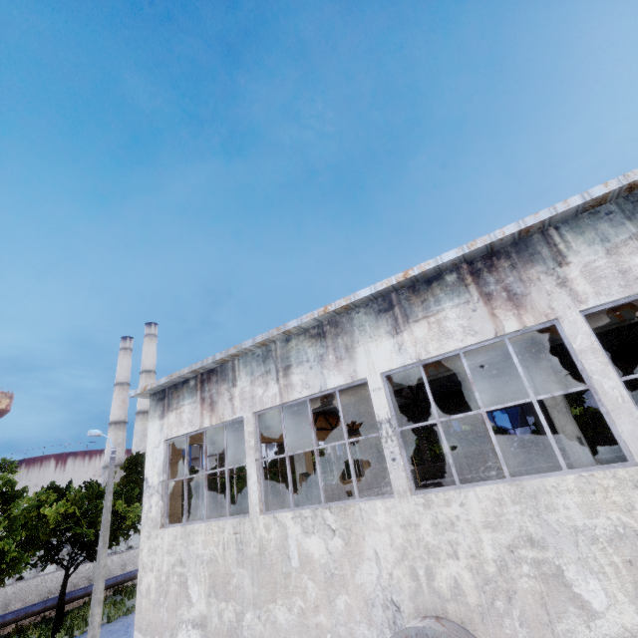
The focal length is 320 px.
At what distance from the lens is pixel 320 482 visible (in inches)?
309

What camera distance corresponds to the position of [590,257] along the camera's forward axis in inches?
243

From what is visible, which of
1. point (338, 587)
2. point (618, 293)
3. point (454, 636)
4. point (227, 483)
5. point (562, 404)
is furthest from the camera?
point (227, 483)

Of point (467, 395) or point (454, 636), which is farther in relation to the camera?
point (467, 395)

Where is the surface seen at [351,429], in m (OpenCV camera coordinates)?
(2.52, 8.57, 24.83)

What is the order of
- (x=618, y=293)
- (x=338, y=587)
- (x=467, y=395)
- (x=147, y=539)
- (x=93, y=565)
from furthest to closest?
(x=93, y=565)
(x=467, y=395)
(x=147, y=539)
(x=338, y=587)
(x=618, y=293)

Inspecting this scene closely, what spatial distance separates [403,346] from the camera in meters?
7.60

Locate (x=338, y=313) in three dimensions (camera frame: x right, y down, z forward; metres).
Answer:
(0.53, -0.15, 8.71)

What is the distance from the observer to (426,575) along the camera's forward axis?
19.8 feet

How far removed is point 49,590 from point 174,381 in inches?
1051

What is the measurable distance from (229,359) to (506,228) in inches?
333

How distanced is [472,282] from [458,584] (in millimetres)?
5869

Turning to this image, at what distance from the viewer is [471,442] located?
26.6 m

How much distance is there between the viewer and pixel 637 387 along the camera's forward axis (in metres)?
18.5

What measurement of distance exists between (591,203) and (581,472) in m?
4.98

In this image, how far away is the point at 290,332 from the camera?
30.5ft

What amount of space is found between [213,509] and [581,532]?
44301 mm

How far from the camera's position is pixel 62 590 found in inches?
792

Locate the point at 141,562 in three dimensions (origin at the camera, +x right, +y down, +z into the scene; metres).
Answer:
(-5.56, 7.62, 9.97)

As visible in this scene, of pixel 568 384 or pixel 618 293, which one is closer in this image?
pixel 618 293

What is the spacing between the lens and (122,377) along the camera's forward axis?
52.7m

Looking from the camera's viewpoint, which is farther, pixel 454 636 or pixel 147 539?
pixel 147 539

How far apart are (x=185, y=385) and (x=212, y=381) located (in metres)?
1.39
